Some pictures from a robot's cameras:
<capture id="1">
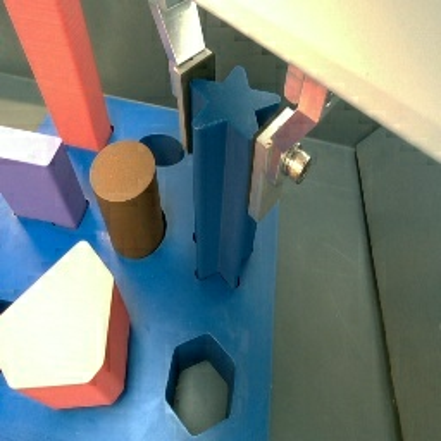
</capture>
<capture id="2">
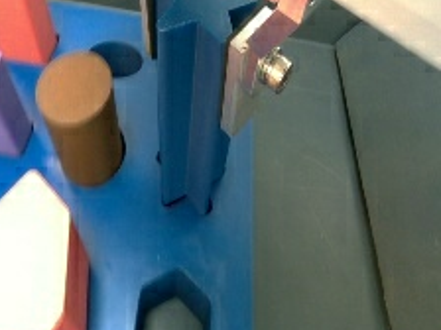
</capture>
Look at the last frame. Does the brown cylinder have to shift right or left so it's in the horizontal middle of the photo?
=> right
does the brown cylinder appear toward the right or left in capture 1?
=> left
